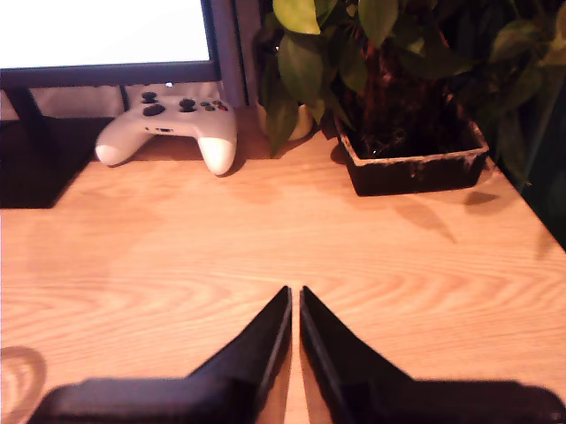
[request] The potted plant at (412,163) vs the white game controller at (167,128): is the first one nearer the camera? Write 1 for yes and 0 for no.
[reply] 1
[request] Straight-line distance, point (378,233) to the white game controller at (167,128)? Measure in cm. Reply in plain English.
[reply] Straight-line distance, point (378,233) to the white game controller at (167,128): 25.3 centimeters.
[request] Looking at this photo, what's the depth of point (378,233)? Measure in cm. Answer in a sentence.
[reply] Point (378,233) has a depth from the camera of 34.6 centimeters.
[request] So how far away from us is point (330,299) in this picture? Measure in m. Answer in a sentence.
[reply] In camera coordinates, point (330,299) has a depth of 0.296 meters.
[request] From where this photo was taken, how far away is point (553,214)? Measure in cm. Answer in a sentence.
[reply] Measured from the camera, point (553,214) is 57.1 centimeters away.
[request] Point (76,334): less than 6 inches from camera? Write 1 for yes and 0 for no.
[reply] 0
